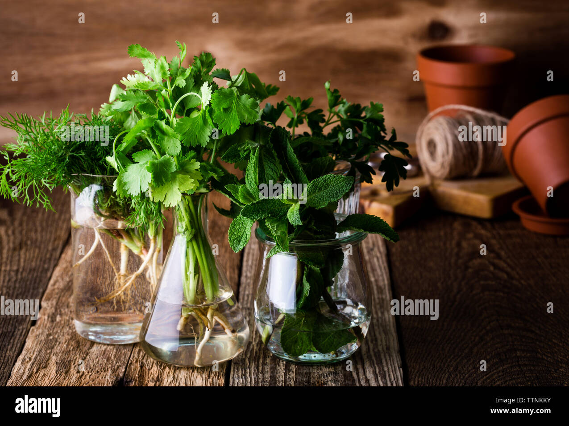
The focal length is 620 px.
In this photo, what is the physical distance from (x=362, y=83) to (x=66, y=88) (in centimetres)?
67

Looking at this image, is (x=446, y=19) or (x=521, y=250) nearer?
(x=521, y=250)

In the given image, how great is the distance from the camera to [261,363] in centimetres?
61

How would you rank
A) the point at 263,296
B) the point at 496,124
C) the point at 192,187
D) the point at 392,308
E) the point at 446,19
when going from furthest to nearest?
the point at 446,19, the point at 496,124, the point at 392,308, the point at 263,296, the point at 192,187

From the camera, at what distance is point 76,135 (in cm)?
57

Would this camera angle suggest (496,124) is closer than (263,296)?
No

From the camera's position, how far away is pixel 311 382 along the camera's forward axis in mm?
579

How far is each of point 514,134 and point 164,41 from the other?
784 mm

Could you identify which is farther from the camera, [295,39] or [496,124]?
[295,39]

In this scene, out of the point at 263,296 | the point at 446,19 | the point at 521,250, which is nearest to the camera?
the point at 263,296

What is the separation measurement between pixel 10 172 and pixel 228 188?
0.71 ft

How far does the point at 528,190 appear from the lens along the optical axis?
1.12 meters

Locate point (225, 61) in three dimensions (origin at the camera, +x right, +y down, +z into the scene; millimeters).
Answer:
(-134, -345, 1401)

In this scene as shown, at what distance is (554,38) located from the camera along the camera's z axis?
1.35 m

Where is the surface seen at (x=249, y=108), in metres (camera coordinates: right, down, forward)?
(-0.03, -0.09, 0.51)

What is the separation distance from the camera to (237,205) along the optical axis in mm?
585

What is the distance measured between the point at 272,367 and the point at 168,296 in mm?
123

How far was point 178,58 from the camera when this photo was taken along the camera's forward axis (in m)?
0.54

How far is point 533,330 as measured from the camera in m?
0.68

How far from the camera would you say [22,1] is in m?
1.33

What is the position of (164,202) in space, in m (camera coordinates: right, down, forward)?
(-0.10, -0.01, 0.51)

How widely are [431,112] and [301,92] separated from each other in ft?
1.12

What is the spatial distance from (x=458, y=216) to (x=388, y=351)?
48cm
